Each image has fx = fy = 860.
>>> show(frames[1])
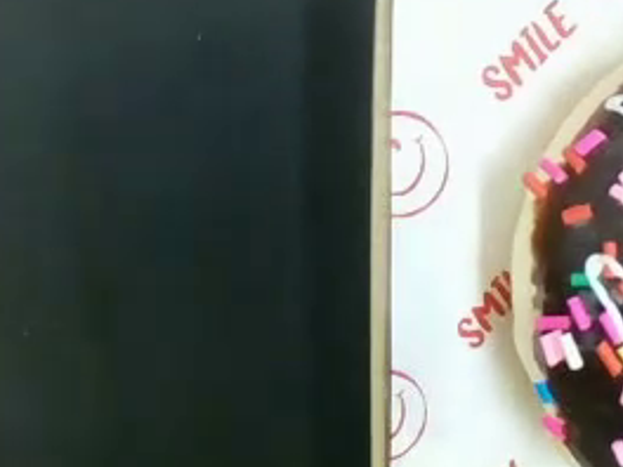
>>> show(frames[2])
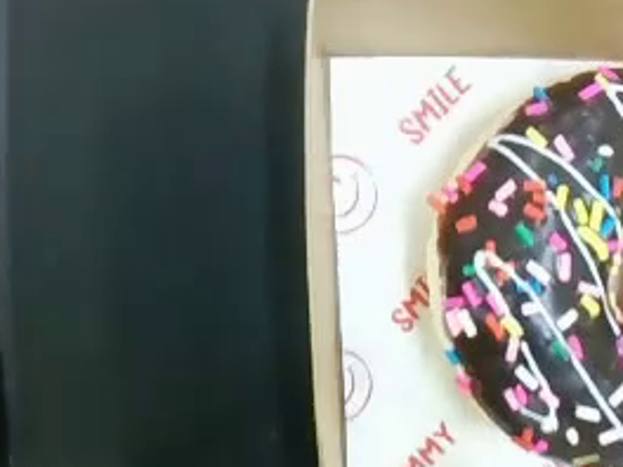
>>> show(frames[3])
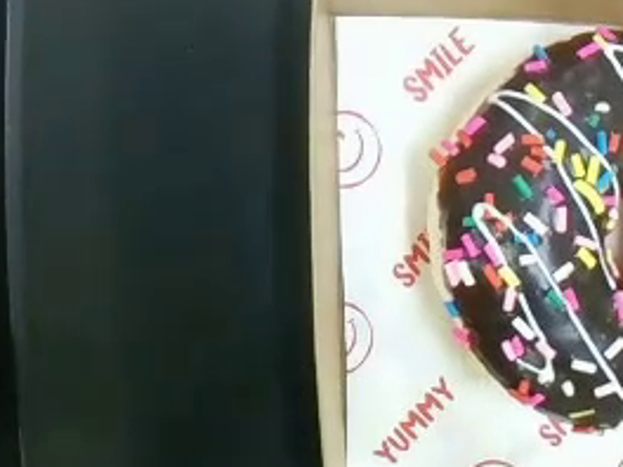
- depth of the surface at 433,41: 19.2cm
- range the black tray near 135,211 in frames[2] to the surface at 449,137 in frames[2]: 7.1cm
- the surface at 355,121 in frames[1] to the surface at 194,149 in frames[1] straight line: 2.6cm
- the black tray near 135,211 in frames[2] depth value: 18.8cm
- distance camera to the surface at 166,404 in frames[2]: 19.2cm
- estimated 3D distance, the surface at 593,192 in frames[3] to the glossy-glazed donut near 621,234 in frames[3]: 2.3cm
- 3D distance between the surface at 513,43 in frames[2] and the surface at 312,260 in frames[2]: 6.6cm
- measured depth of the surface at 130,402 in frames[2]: 19.1cm
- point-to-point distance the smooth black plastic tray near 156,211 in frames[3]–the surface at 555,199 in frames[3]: 8.8cm
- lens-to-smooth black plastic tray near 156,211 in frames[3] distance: 19.5cm
